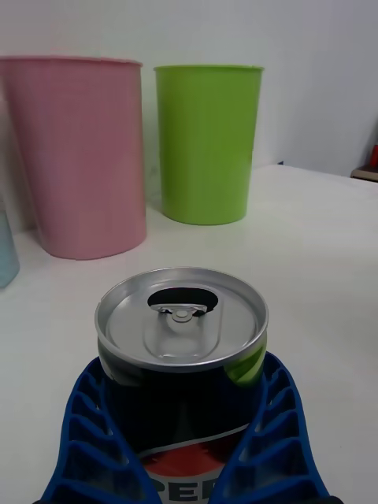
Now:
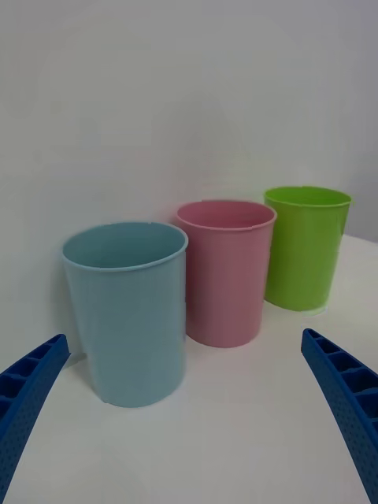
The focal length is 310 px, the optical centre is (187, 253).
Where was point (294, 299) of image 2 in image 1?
[196, 210]
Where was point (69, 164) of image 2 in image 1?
out of view
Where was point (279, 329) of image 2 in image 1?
[167, 242]
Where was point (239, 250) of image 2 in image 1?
[71, 97]
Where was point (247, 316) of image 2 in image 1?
[110, 215]
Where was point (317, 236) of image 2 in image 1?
[216, 114]
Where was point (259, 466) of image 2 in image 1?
[39, 397]
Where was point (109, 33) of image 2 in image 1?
out of view
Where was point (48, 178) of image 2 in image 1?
out of view
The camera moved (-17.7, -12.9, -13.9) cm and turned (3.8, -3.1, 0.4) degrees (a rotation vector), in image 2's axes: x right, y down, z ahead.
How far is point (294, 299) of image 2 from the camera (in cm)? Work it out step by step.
In image 1: (196, 210)
Lens distortion: small
Without the rotation = (196, 210) rotated by (-3.8, 3.1, -0.4) degrees = (212, 231)
Disparity in x = 212 − 294 = -82 px
Pixels from centre = 212 − 187 = 25 px
Depth = (focal length × move right − pixels from centre × move ahead) ÷ disparity = (310 × (-17.7) − 25 × (-13.9)) ÷ (-82) = (-5487 − (-347.5)) ÷ (-82) = -5139.5 ÷ (-82) = 62.7 cm
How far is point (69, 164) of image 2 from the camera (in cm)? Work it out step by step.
In image 1: out of view, so can't triangulate
Depth ≈ 42.7 cm
